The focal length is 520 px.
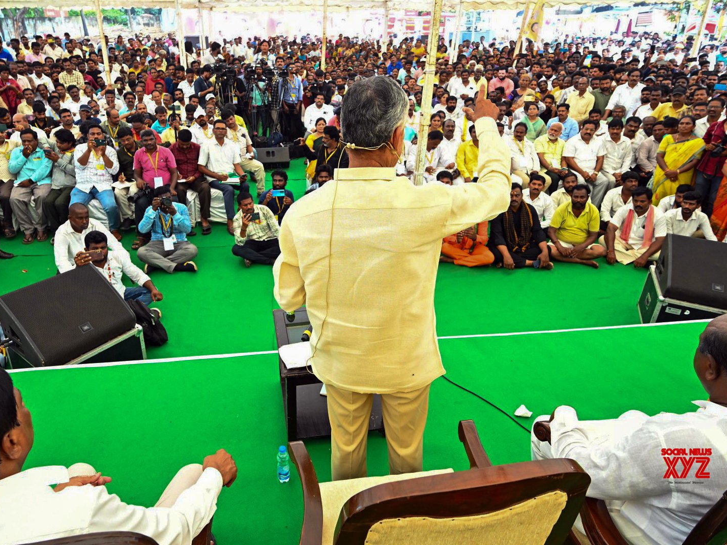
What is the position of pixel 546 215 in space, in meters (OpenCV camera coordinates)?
(1.96, -0.62, 5.79)

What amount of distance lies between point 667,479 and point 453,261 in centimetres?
388

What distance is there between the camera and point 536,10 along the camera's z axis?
1391 centimetres

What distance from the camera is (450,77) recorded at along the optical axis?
11727 millimetres

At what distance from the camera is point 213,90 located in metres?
10.4

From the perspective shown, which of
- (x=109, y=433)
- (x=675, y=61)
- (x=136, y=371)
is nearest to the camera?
(x=109, y=433)

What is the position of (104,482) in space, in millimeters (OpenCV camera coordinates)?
(-829, 672, 1606)

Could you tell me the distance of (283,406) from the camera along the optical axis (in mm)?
2829

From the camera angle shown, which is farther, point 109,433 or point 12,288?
point 12,288

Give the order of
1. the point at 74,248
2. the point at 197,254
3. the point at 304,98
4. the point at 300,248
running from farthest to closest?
the point at 304,98
the point at 197,254
the point at 74,248
the point at 300,248

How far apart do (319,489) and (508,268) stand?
13.6ft

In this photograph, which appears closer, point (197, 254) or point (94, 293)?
point (94, 293)

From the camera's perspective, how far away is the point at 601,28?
34.3 metres

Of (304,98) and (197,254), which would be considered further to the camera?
(304,98)

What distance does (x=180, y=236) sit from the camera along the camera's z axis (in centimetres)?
517

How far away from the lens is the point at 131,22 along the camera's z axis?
26.1 m

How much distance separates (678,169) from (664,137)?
625 mm

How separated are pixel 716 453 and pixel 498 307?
10.2ft

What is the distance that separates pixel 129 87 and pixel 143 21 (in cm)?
2967

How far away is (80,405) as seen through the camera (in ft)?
8.96

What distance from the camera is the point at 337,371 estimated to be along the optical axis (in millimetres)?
1549

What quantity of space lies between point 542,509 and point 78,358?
2.87 m

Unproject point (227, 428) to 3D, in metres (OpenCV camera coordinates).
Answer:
(-0.71, 0.81, 2.64)
